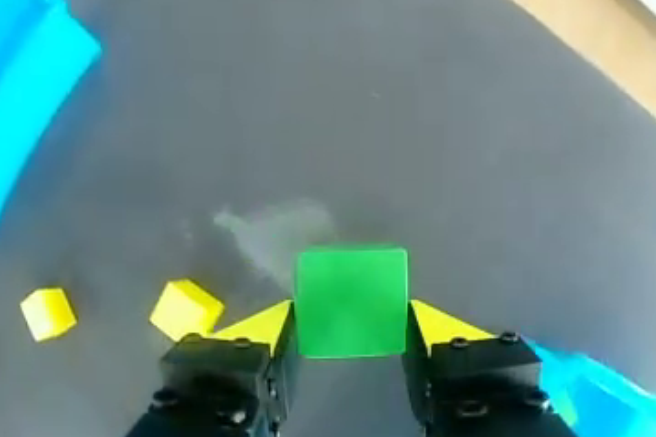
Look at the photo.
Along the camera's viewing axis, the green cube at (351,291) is 9.2 centimeters out.
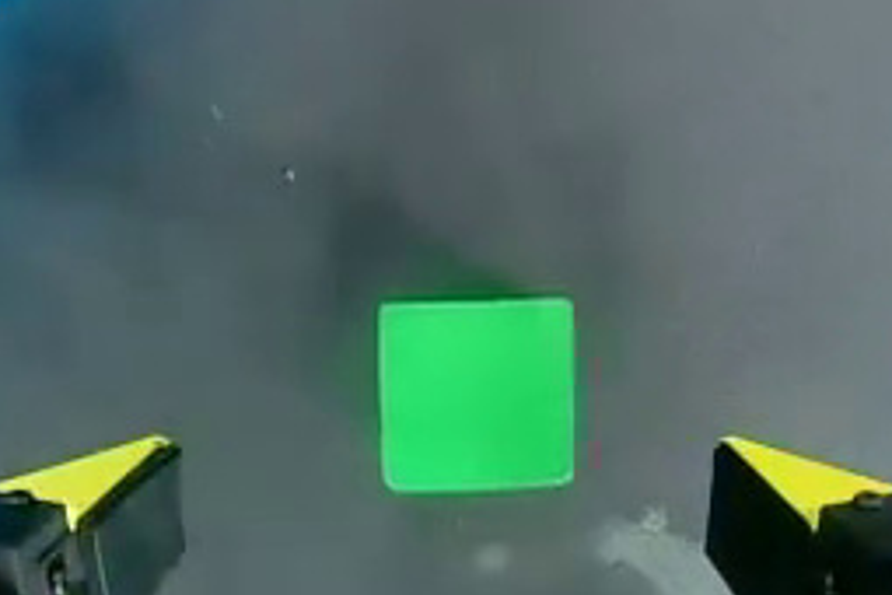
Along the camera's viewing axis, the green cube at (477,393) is 10.7 centimeters out.
